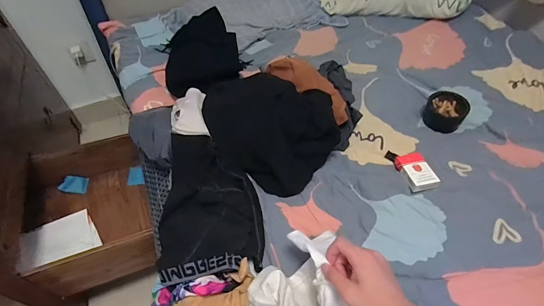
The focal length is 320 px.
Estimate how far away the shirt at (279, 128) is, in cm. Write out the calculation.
Edges: (207, 128), (339, 128)
True size ≈ 31.8 cm
Size in the image = 339 - 207 = 132 px
Depth = focal length · true size / size in the image = 320 · 31.8 / 132 = 77.1 cm
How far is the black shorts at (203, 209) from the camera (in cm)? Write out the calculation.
Edges: (178, 133), (178, 283)
True size ≈ 31.9 cm
Size in the image = 283 - 133 = 150 px
Depth = focal length · true size / size in the image = 320 · 31.9 / 150 = 68.1 cm
